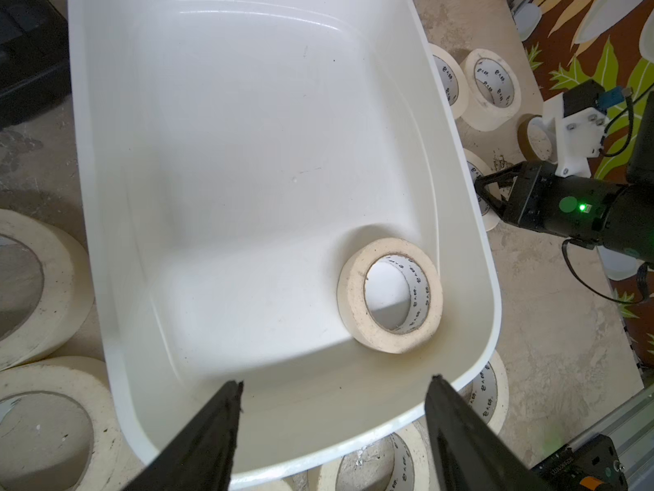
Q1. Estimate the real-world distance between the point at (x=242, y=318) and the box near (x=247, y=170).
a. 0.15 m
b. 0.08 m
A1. a.

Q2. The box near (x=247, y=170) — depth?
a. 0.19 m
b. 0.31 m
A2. b.

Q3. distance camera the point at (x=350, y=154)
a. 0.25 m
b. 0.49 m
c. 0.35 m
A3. c.

